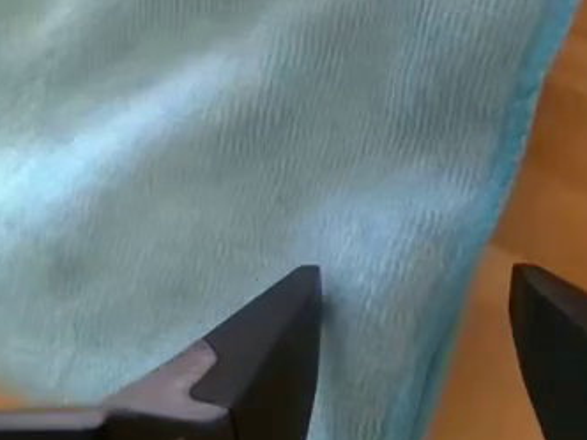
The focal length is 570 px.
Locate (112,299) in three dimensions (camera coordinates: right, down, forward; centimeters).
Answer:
(-4.0, 1.8, 13.7)

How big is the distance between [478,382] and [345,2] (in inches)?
3.25

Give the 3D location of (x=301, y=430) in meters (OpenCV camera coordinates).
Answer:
(0.002, 0.032, 0.090)

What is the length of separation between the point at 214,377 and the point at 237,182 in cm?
6.5

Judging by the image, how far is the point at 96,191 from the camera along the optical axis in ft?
0.442

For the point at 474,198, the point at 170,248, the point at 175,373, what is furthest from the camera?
the point at 170,248

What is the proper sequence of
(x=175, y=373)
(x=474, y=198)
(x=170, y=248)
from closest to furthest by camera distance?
(x=175, y=373) → (x=474, y=198) → (x=170, y=248)

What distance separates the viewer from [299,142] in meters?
0.121

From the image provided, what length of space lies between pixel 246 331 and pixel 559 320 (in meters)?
0.045

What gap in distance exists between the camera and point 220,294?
0.422ft

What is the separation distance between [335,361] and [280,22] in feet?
0.233

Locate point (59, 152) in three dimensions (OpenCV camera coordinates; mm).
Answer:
(-54, -16, 140)

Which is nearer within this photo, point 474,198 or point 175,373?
point 175,373

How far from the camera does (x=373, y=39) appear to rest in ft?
0.374

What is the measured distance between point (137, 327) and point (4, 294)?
0.034m

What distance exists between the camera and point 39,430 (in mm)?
38

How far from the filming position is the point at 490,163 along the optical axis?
4.27 inches

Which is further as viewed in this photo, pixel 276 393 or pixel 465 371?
pixel 465 371

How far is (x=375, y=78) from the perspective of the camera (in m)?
0.114

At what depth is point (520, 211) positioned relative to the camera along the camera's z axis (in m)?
0.110

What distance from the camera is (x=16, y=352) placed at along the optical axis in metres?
0.145

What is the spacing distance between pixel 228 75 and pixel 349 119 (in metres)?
0.028

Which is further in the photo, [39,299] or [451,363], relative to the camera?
[39,299]
